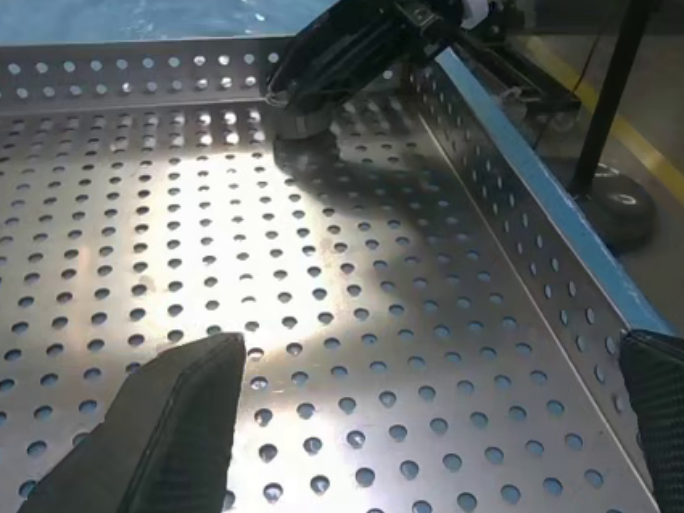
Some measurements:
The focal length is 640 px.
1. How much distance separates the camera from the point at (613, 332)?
215mm.
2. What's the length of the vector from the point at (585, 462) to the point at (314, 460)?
90mm.
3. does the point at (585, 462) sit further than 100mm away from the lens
Yes.
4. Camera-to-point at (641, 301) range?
244mm.
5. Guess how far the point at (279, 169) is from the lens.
337mm.
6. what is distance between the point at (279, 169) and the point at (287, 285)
90mm.
